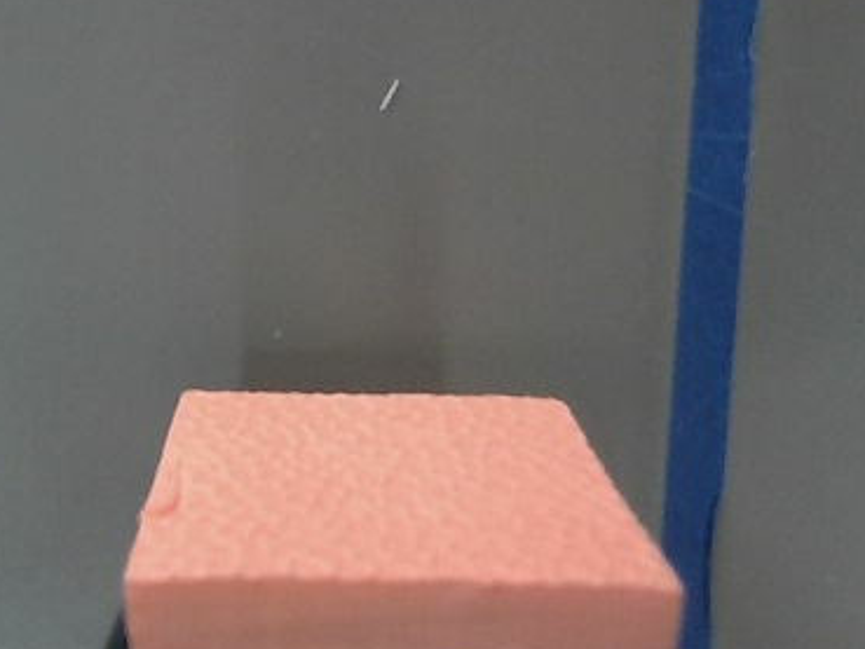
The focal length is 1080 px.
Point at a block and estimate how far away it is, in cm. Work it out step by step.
Pixel: (392, 591)
Endpoints: (125, 591), (680, 591)
Size in the image = 680 - 125 = 555 px
Actual size ≈ 5.8 cm
Depth = focal length × actual size / size in the image = 1080 × 5.8 / 555 = 11.3 cm
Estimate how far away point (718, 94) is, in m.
0.179
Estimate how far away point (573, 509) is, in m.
0.127
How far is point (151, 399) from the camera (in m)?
0.187
